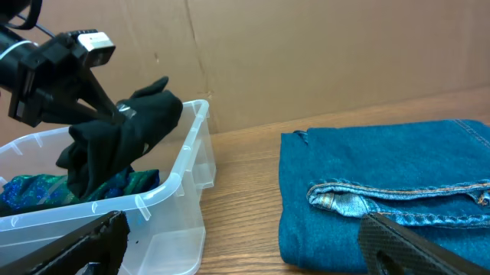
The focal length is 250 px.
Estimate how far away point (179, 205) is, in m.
0.256
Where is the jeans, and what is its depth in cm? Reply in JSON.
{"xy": [406, 171], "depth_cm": 30.7}
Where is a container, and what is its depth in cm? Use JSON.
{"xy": [165, 243], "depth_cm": 27.5}
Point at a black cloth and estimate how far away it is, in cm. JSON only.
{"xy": [108, 146], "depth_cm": 28.4}
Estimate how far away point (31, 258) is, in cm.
6.0
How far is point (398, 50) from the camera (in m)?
0.551
